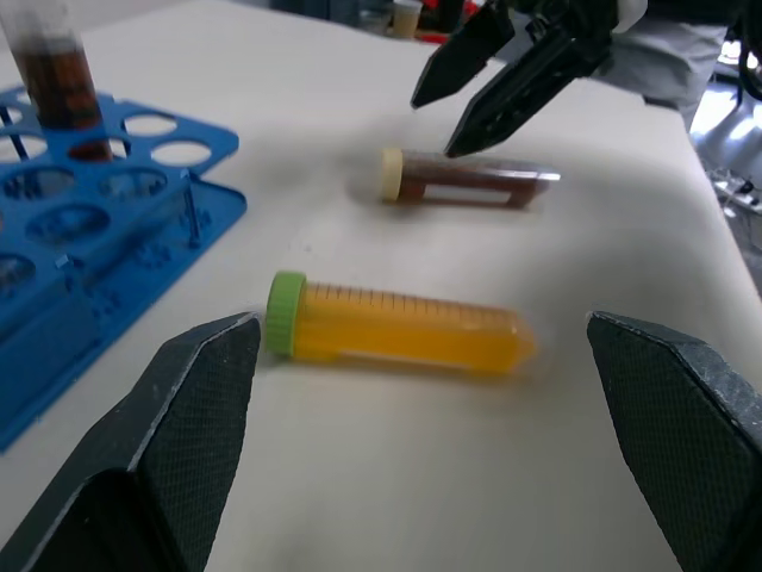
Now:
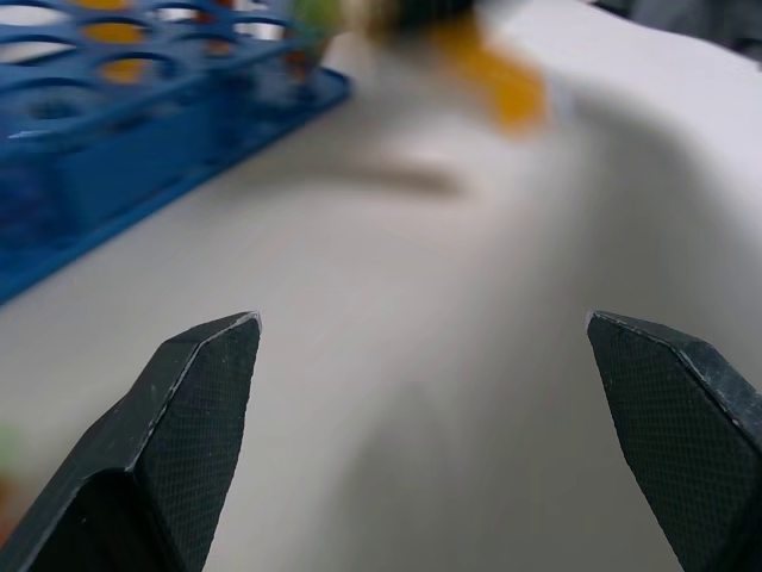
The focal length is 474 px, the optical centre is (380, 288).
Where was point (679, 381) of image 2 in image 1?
on the gripper
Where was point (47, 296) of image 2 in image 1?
out of view
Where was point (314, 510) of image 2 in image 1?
out of view
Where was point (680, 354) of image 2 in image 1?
on the gripper
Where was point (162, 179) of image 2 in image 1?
[24, 392]
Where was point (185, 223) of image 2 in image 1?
[60, 435]
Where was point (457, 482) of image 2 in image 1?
out of view
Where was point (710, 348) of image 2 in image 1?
on the gripper
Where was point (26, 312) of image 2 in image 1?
out of view
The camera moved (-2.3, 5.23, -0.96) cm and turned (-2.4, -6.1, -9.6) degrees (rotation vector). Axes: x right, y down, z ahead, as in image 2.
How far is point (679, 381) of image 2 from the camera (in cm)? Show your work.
Match in image 1: it moves with the camera, so can't triangulate
Estimated depth: about 7.0 cm
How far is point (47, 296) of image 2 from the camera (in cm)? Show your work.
Match in image 1: out of view, so can't triangulate
Estimated depth: about 15.1 cm
